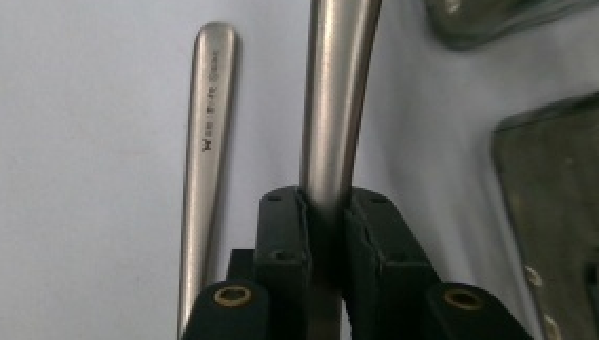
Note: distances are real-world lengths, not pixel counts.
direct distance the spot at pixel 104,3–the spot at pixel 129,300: 9 cm.
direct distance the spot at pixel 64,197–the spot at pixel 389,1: 11 cm.
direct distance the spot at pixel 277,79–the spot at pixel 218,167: 3 cm.
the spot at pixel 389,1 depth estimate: 14 cm.
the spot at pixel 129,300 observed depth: 13 cm.
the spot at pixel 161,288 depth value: 13 cm.
